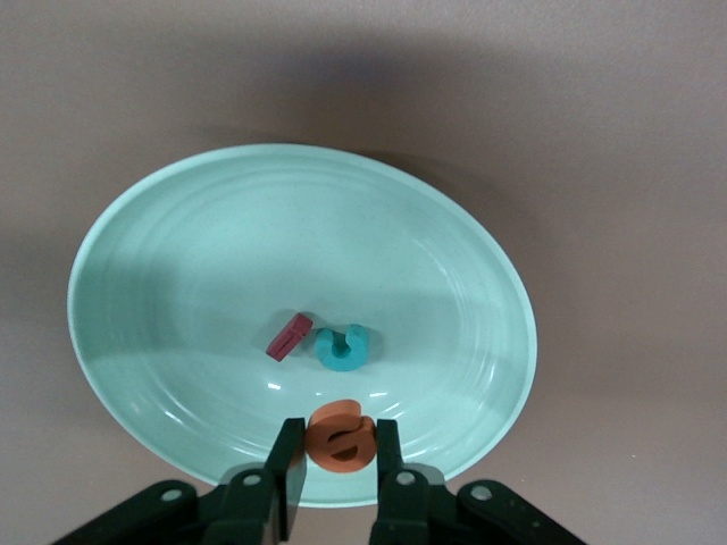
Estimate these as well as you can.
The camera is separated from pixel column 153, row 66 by 155 mm.
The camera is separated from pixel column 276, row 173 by 165 mm.
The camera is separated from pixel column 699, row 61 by 149 mm.
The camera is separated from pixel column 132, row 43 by 152 mm.
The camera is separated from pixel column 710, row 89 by 153 mm.
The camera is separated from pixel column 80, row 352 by 185 mm.
